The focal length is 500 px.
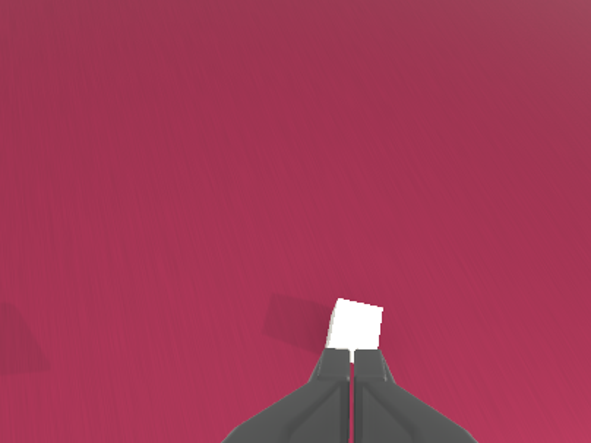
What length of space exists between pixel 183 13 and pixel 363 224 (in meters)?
0.20

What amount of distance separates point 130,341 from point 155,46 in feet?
0.64

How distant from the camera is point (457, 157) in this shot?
31.0 cm

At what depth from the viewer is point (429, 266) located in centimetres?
26.7

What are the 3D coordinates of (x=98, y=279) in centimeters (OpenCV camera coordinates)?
(-9.1, 2.7, 24.9)

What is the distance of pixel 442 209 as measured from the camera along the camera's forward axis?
0.944 ft

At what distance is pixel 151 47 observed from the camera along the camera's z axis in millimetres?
334

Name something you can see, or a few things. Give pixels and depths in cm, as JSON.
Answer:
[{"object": "cube", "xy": [354, 326], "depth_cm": 22.4}]

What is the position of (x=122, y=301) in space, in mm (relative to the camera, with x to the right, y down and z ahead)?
(-79, 37, 244)

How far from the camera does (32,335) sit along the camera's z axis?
233 millimetres

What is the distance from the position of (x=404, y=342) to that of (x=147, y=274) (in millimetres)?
129

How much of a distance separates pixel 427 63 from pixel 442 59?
0.01m

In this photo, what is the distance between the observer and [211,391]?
0.23 meters

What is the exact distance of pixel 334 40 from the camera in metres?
0.36

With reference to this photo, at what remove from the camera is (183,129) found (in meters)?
0.30
